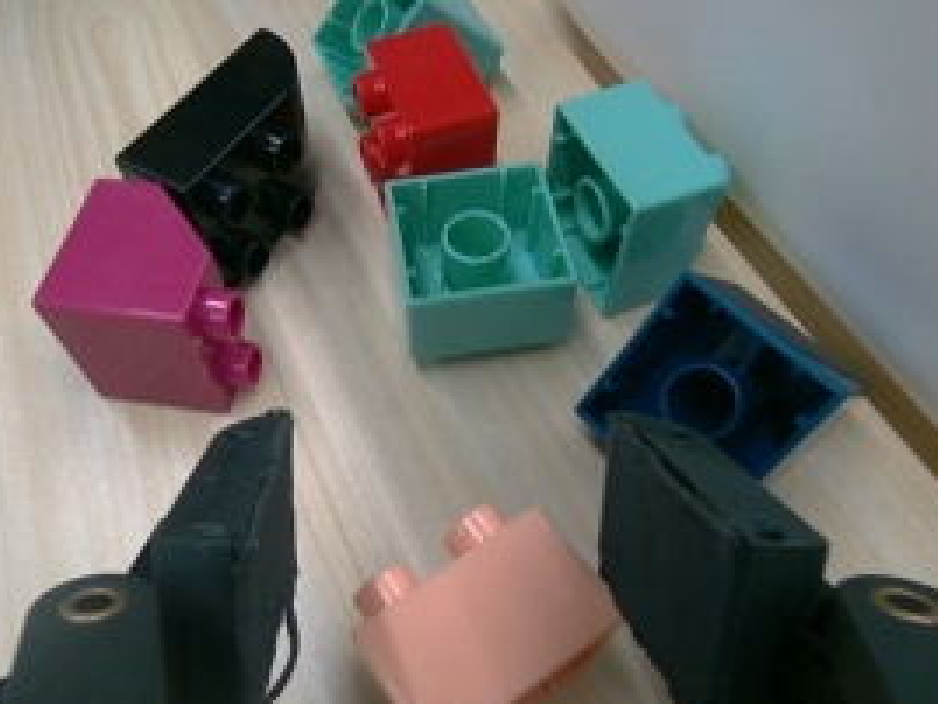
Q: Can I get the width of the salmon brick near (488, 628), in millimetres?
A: approx. 19 millimetres
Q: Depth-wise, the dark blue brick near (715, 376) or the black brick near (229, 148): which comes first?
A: the dark blue brick
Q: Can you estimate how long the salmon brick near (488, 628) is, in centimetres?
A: approx. 3 centimetres
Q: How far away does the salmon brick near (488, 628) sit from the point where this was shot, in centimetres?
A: approx. 10 centimetres
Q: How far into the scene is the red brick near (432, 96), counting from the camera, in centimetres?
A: approx. 15 centimetres
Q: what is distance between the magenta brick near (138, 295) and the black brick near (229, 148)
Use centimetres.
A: approx. 4 centimetres
